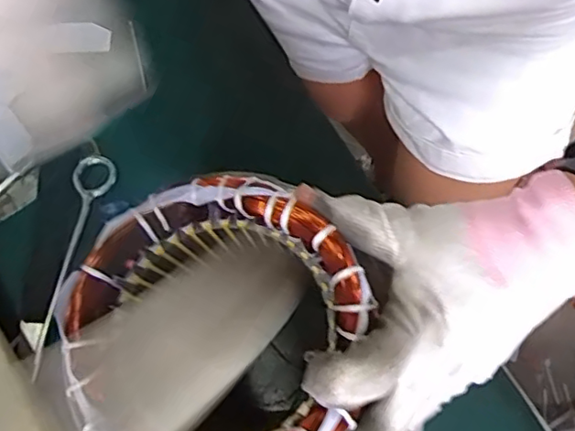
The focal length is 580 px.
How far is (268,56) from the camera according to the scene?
21.71 inches

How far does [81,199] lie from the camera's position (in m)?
0.453

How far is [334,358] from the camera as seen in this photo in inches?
9.40

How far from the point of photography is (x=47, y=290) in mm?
443

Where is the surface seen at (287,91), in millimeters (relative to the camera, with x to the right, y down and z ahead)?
(0, -125, 571)

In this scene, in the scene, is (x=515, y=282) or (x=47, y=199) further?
(x=47, y=199)

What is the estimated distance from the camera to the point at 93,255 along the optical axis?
266 millimetres

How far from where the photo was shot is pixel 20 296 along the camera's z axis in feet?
1.453

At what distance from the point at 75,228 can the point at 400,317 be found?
28.7 cm

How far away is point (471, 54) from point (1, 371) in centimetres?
39.8

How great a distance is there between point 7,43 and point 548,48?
17.29 inches

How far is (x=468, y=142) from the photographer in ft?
1.651

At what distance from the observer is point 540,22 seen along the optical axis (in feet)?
1.292

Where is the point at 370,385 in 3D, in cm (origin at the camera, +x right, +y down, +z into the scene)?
(3.2, 6.5, 23.0)

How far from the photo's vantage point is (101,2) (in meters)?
0.221

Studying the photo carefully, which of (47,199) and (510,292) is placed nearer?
(510,292)

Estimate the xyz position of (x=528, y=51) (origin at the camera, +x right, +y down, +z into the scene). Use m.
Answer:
(0.177, -0.120, 0.413)

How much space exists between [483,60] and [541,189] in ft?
0.687

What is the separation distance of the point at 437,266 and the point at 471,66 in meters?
0.248

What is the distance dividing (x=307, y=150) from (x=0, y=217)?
286 millimetres
